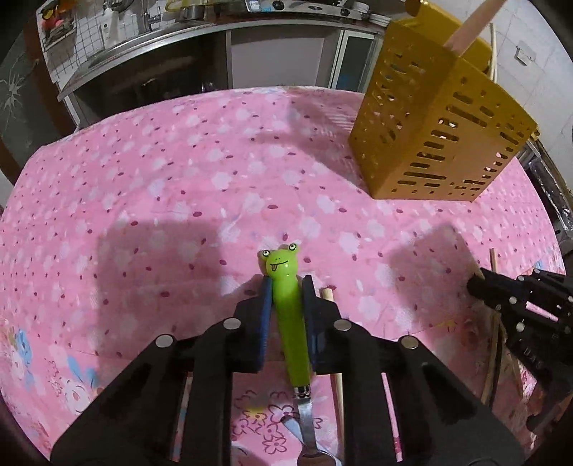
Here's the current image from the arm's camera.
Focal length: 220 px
* **closer to camera (point (153, 288) vs point (434, 188)):** Point (153, 288)
* **point (111, 256) depth:** 0.12 m
* **distance point (143, 217) to point (153, 288):** 0.06 m
* **depth reading for point (131, 240):** 0.13 m
* **deeper of point (143, 217) and point (188, 145):** Point (188, 145)
* **distance between point (111, 256) and point (188, 145):** 0.11 m
* **sensor-to-point (386, 256) distance:** 0.14 m
